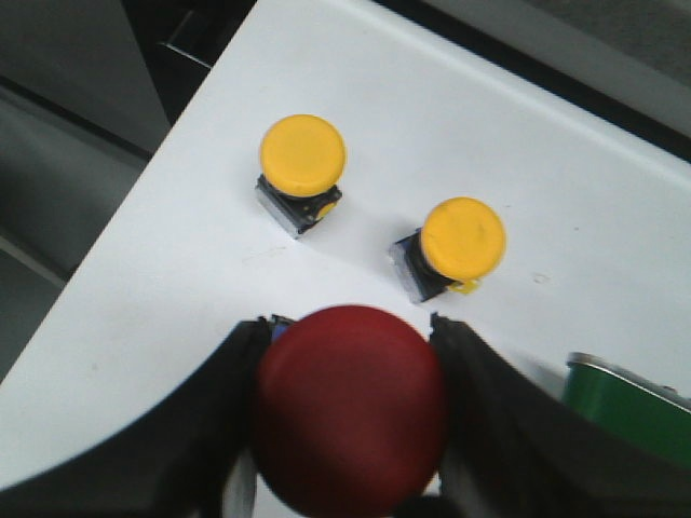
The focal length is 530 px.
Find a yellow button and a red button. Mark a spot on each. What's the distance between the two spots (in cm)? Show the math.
Yellow button: pixel (303, 150), depth ≈ 23.1 cm
Red button: pixel (351, 409), depth ≈ 9.7 cm
Offset in the image plane ≈ 7.2 cm
Depth offset = 23.1 - 9.7 = 13.4 cm
Straight-line distance = sqrt(offset in the image plane^2 + depth offset^2) = sqrt(7.2^2 + 13.4^2) = 15.2 cm
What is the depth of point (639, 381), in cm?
22.9
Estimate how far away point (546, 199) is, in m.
0.324
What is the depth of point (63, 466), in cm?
6.8
